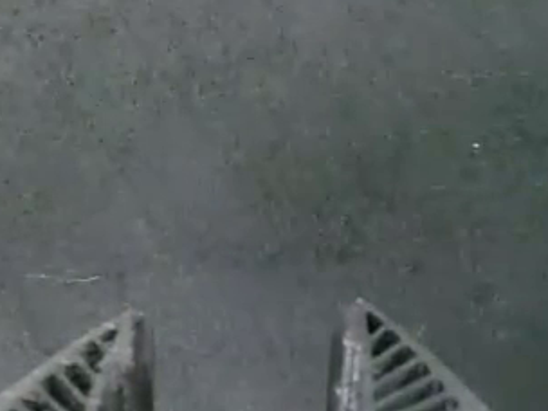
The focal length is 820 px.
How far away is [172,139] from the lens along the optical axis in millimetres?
187

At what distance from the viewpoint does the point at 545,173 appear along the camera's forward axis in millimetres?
191

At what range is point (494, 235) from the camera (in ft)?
0.616

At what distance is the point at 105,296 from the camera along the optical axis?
0.181 m

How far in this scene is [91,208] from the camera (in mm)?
183

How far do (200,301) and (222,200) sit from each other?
23 millimetres

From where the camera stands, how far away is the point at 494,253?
187 mm

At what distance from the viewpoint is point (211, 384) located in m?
0.179

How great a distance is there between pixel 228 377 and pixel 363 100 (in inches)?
2.77

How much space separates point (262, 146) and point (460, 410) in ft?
0.308

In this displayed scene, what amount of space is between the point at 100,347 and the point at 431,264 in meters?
0.090

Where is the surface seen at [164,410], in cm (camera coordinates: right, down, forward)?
(-2.4, 4.5, 17.7)

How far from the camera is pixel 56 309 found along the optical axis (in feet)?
0.589

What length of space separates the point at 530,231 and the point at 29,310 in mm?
114

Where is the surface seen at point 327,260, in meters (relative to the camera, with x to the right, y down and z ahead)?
(0.012, 0.012, 0.185)

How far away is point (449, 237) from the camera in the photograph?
0.614 ft

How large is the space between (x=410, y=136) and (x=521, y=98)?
27 mm

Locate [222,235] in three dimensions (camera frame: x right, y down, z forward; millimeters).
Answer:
(-12, 7, 184)
